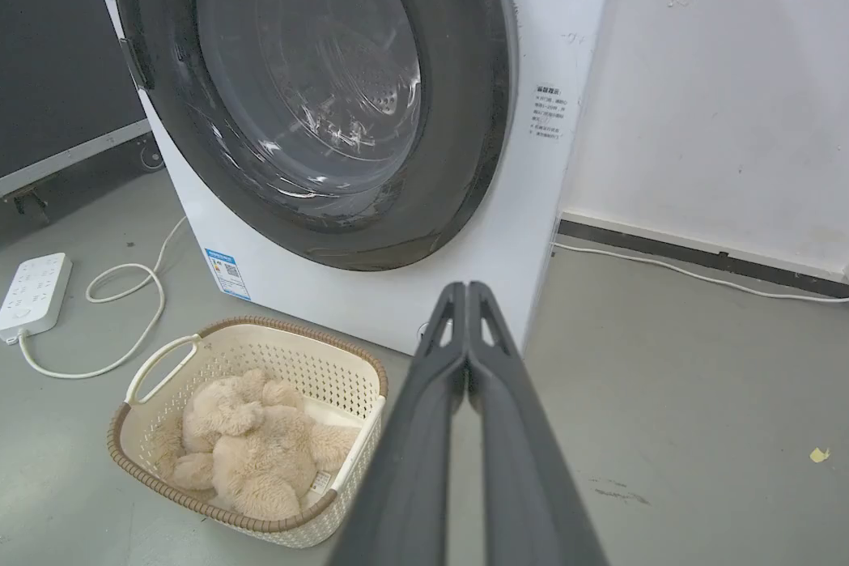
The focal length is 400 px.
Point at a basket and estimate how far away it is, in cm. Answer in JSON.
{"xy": [327, 366], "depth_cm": 58.2}
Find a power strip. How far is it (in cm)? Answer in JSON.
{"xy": [28, 313], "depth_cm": 72.4}
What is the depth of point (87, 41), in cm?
93.7
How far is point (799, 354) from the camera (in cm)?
76.2
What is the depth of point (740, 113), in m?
0.757
